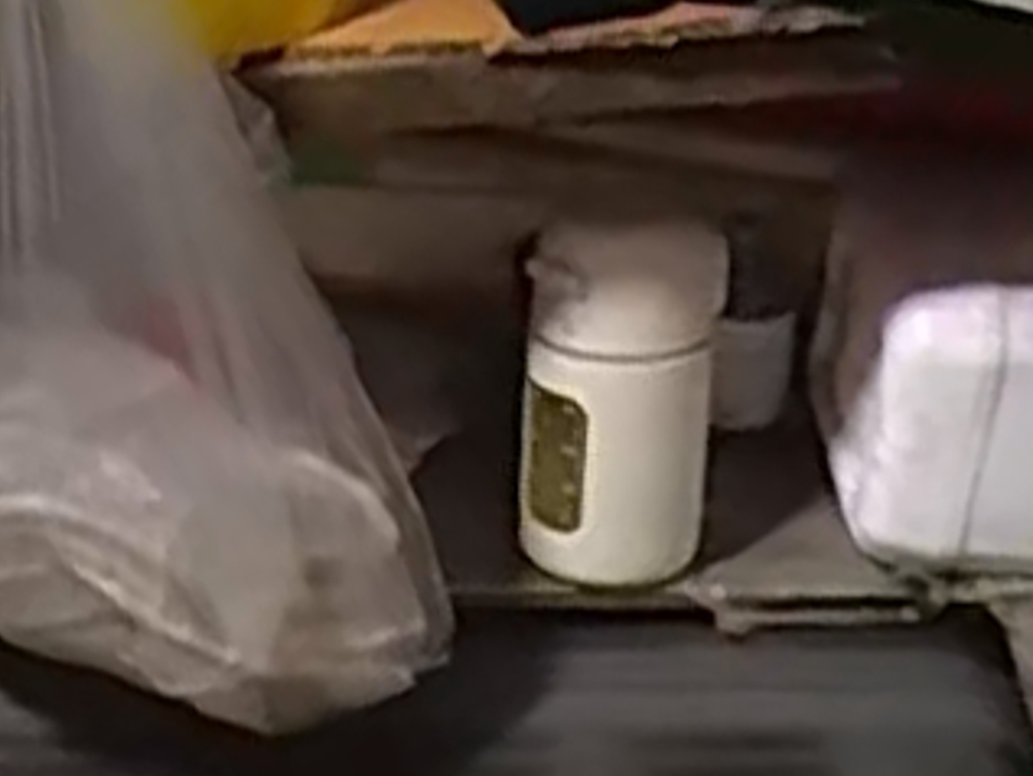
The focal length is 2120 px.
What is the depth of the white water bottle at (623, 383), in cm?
86.9
